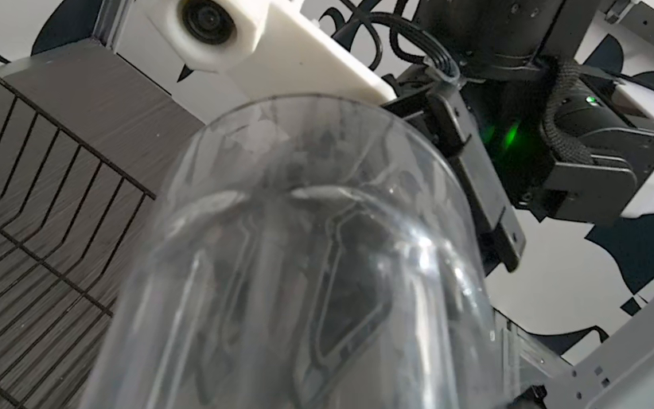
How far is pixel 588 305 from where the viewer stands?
895 millimetres

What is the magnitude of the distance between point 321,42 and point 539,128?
0.446 ft

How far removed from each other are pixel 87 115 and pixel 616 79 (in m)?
0.640

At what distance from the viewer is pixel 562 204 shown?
28.5cm

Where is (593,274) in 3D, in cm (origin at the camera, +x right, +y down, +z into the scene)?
(40.3, 9.5, 87.1)

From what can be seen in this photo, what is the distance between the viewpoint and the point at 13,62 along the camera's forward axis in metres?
0.713

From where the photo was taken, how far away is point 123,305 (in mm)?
95

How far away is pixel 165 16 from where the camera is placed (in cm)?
16.9

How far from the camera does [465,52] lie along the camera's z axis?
24.0 centimetres

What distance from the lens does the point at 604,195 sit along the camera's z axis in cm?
29.6

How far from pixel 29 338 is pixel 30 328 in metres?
0.011

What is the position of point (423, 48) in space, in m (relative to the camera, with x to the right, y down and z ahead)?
(0.043, -0.066, 0.238)

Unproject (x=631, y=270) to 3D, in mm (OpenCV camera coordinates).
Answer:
(446, 85, 848)

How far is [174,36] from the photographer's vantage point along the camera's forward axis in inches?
6.85

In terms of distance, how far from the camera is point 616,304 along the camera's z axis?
880mm
